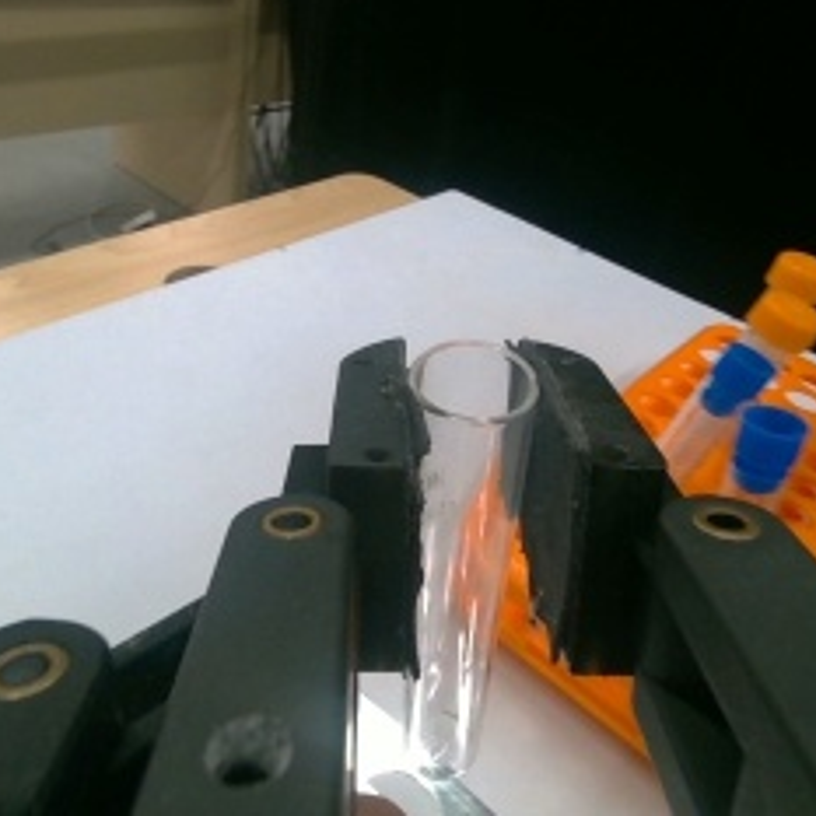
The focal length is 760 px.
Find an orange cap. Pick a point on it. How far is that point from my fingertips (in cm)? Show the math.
Where the fingertips would meet: at (454, 439), depth ≈ 11.2 cm
Orange cap: at (789, 323), depth ≈ 24.2 cm
Forward = object depth - fingertip depth = 24.2 - 11.2 = 13.0 cm
Right of the fingertips ≈ 12.0 cm
Down from the fingertips ≈ -2.9 cm
Total distance = √(forward² + right² + down²) = √(13.0² + 12.0² + (-2.9)²) = 17.9 cm
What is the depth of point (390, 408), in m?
0.089
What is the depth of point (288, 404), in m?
0.377
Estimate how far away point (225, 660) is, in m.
0.055
